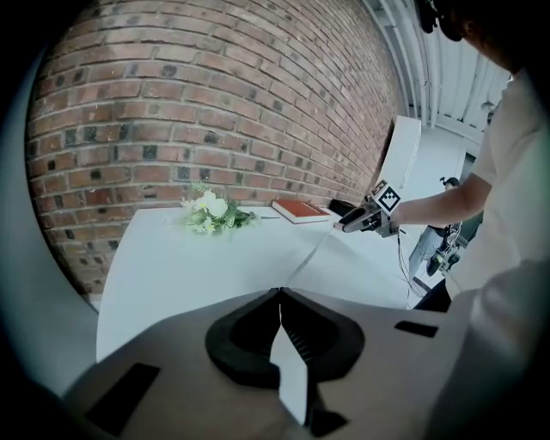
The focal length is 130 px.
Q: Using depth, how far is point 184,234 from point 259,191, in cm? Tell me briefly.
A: Somewhere around 33.7 centimeters.
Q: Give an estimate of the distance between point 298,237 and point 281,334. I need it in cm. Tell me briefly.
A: approx 28.8 centimeters
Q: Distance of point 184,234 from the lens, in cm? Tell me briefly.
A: Its depth is about 26.8 centimeters.
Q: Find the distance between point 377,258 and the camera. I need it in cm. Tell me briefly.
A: It's roughly 42.2 centimeters from the lens.
